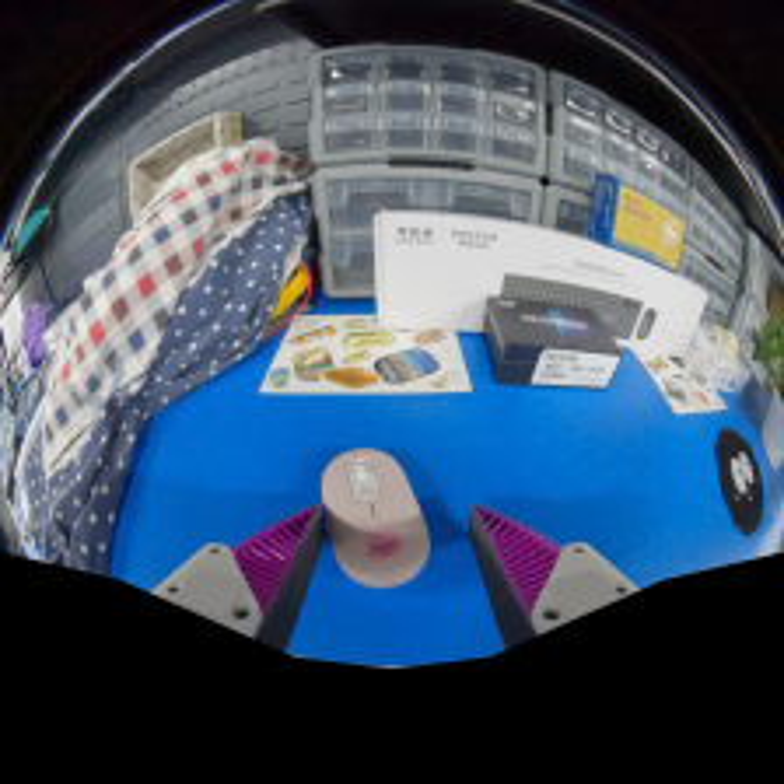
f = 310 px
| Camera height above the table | 0.203 meters |
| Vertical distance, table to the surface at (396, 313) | 0.025 meters |
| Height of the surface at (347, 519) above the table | 0.043 meters |
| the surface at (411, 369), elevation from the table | 0.000 meters |
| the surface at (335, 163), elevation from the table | 0.203 meters |
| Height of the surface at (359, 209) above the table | 0.138 meters |
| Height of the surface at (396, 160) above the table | 0.202 meters |
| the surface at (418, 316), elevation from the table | 0.021 meters |
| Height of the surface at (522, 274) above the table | 0.086 meters |
